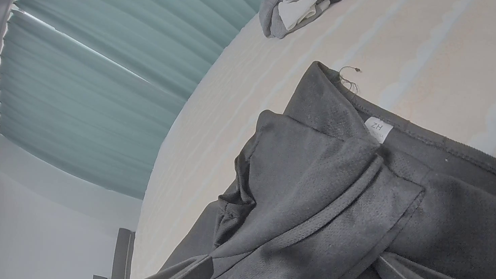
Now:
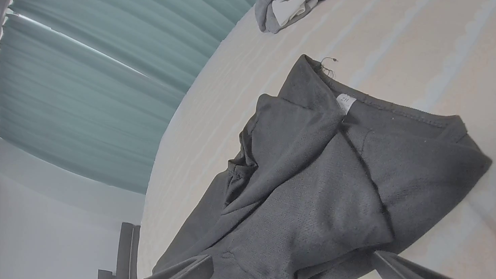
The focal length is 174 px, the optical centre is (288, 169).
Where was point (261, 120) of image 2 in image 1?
[261, 143]
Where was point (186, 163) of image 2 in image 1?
[180, 179]
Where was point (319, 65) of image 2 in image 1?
[337, 76]
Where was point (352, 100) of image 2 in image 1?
[388, 127]
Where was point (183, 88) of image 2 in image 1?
[185, 95]
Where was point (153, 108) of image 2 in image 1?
[154, 114]
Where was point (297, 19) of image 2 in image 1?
[306, 22]
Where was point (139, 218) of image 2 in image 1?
[135, 227]
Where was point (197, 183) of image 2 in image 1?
[188, 205]
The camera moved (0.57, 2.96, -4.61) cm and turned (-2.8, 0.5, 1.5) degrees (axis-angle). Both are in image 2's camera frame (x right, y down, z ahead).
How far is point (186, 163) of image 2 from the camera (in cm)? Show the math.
Same point in image 1: (180, 179)
Lens distortion: too large to triangulate
Estimated depth ~ 46.7 cm
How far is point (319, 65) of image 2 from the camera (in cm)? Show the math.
Same point in image 1: (337, 76)
Lens distortion: too large to triangulate
Estimated depth ~ 19.7 cm
